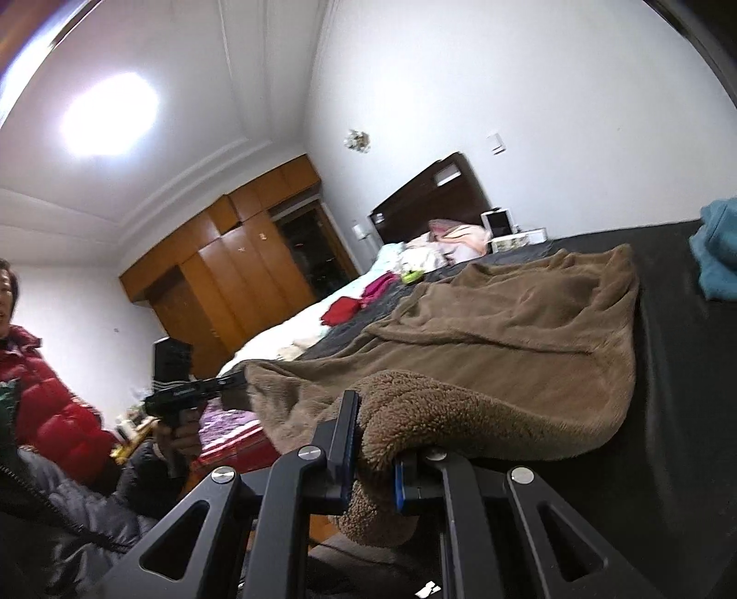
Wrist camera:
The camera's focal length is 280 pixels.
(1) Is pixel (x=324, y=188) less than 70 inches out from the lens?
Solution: no
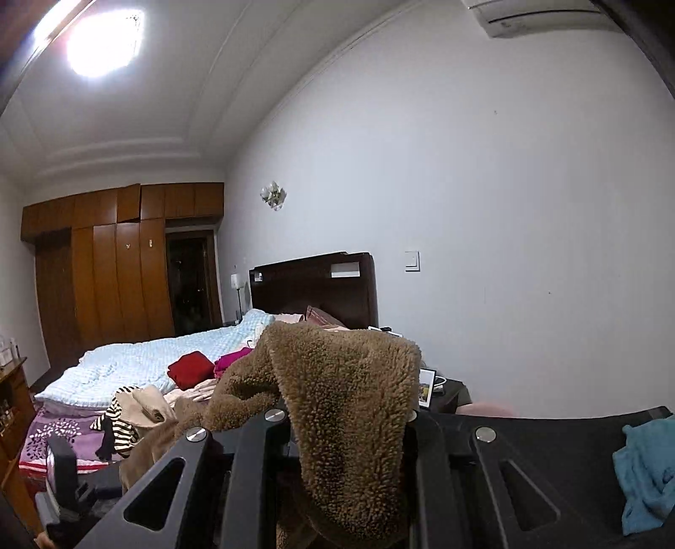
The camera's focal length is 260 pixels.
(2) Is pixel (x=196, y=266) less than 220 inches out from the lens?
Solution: yes
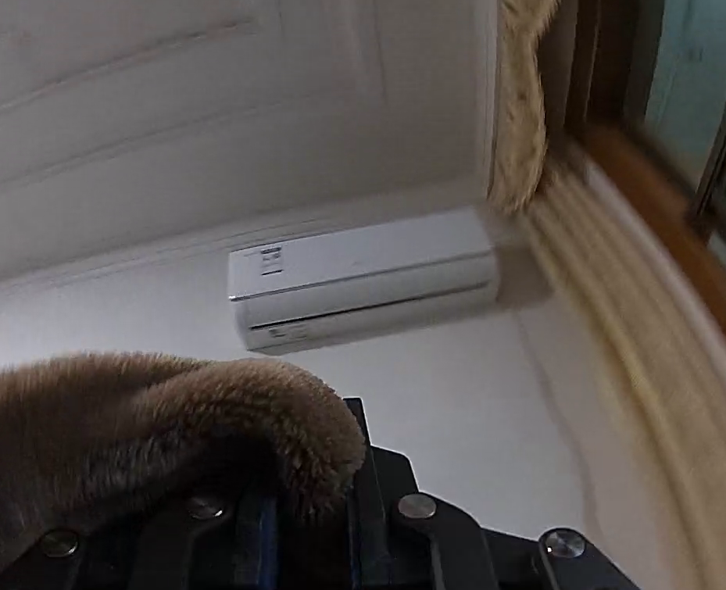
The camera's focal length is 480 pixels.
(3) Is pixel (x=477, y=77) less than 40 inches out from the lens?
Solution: no
